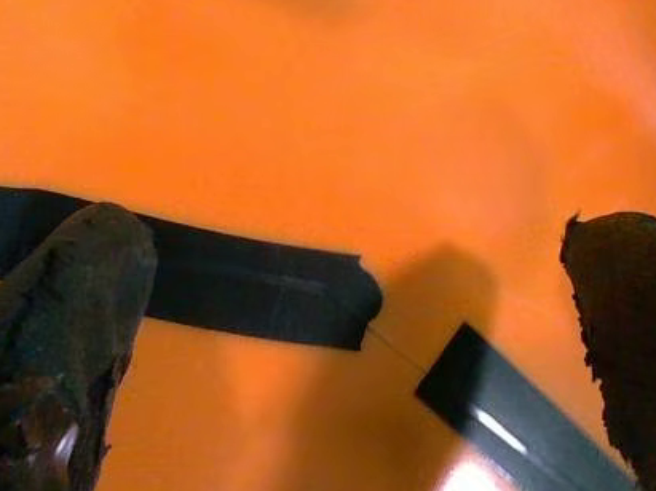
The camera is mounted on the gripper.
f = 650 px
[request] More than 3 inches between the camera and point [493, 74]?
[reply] yes
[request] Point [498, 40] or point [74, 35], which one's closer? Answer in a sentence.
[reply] Comparing how far point [74, 35] and point [498, 40] are from the camera, the nearer is point [74, 35].
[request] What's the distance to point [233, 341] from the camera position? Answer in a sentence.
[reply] The range from the camera to point [233, 341] is 4 inches.
